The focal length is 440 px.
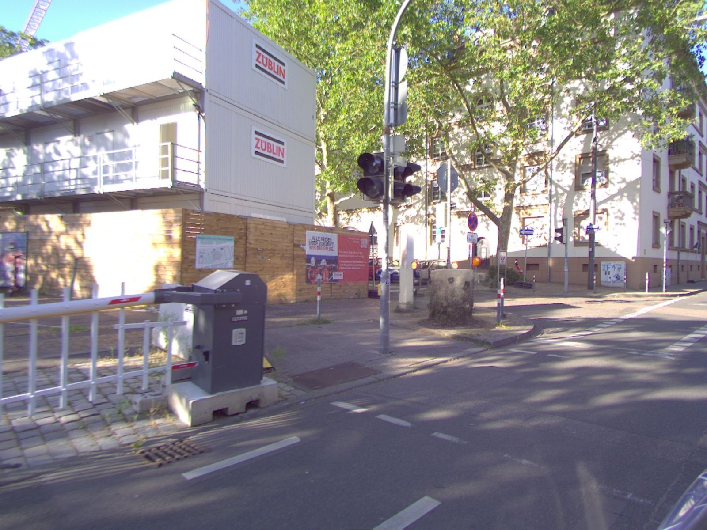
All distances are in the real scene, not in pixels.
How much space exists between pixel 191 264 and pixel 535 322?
28.7ft

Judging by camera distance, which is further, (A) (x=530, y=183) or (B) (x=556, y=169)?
(A) (x=530, y=183)

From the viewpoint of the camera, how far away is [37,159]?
16.6 meters

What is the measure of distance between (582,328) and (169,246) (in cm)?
1011

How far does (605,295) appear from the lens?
64.2ft

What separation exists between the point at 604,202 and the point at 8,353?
26486 millimetres

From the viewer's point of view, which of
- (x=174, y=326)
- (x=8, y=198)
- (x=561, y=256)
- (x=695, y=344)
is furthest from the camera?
(x=561, y=256)

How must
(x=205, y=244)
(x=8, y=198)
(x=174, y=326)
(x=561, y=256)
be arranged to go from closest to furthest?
(x=174, y=326) < (x=205, y=244) < (x=8, y=198) < (x=561, y=256)

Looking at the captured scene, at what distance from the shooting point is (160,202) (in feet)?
44.4

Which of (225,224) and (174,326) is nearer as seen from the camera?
(174,326)

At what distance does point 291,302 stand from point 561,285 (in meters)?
15.8

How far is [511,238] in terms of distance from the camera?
28.3 metres

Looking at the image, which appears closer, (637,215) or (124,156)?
(124,156)

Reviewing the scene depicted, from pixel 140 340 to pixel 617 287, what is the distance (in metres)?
22.5

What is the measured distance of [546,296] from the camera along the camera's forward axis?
59.6ft

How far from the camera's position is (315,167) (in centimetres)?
1808

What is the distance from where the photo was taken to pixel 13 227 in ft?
49.5

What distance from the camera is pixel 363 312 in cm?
1164

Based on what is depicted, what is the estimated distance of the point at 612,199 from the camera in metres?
24.0

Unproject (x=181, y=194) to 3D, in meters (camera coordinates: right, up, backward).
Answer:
(-5.09, 2.02, -13.08)

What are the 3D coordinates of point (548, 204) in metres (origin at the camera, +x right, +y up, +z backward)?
(11.89, 3.53, -26.49)

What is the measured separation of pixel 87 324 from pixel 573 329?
1036 centimetres

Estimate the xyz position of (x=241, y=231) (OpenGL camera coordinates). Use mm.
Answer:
(-3135, 908, -12297)
